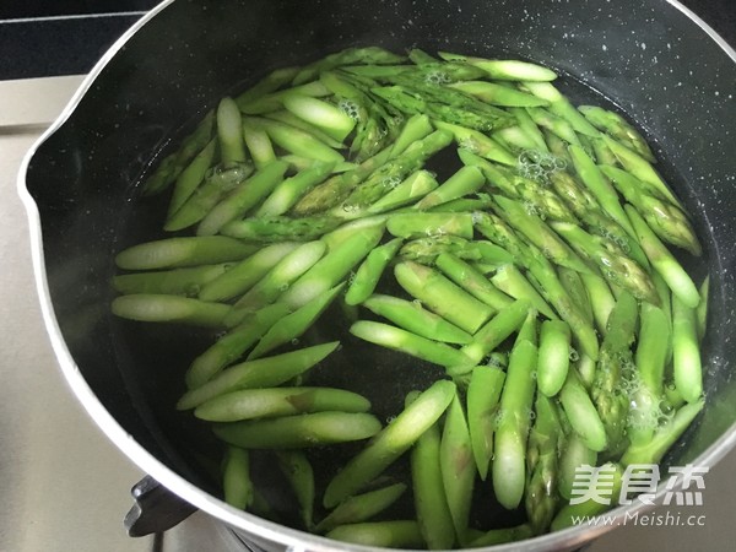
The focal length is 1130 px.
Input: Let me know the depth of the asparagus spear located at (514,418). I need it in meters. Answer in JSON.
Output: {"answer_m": 0.300}
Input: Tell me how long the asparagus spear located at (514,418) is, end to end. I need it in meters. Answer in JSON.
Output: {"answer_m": 0.052}
